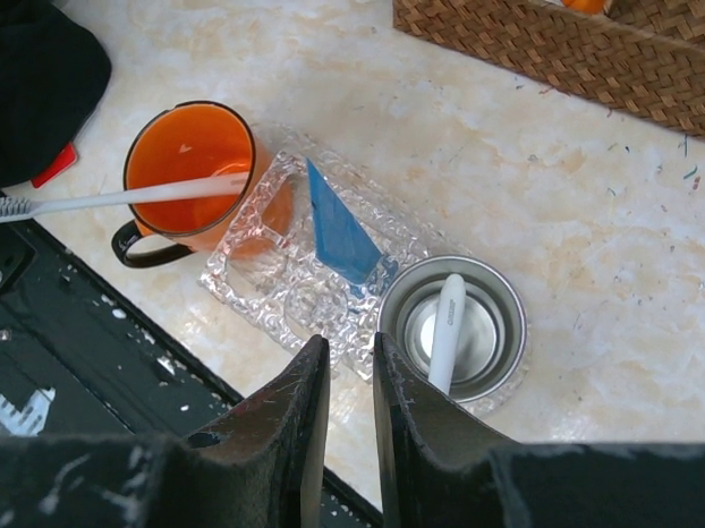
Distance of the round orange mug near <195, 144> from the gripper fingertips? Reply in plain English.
The round orange mug near <195, 144> lies roughly 0.250 m from the fingertips.

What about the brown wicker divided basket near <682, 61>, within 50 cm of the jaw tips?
Yes.

